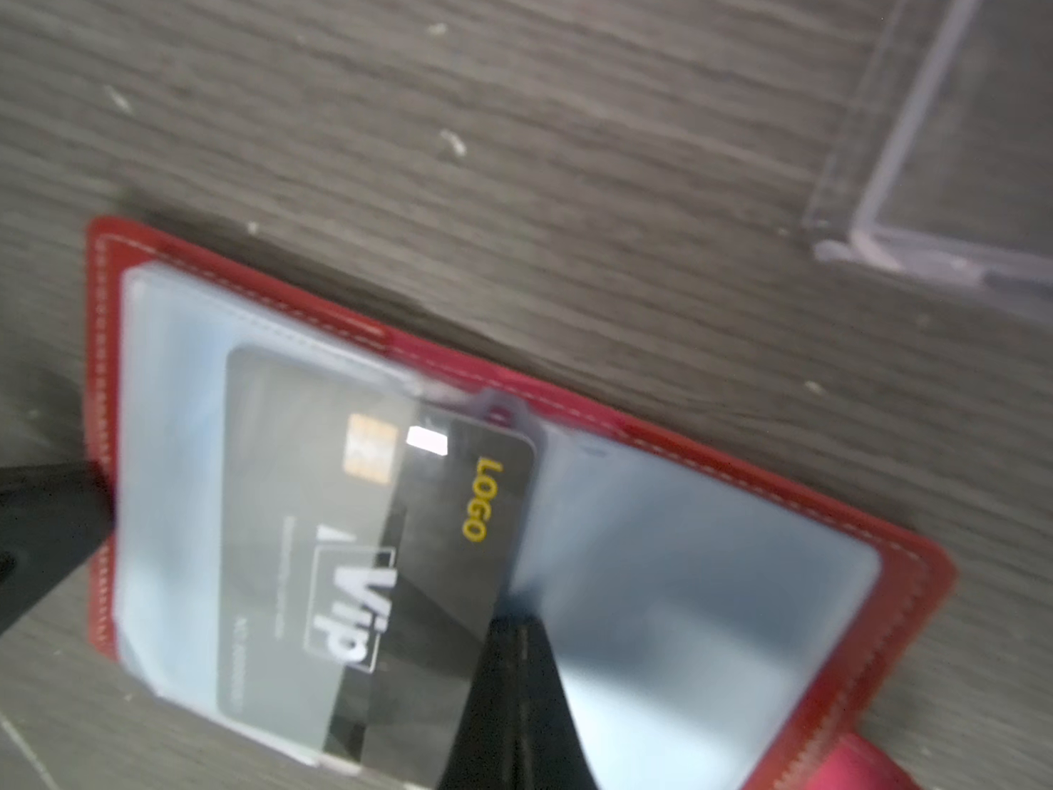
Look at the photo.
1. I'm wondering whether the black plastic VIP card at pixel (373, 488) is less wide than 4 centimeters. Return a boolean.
false
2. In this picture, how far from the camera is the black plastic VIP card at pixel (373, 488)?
0.086 meters
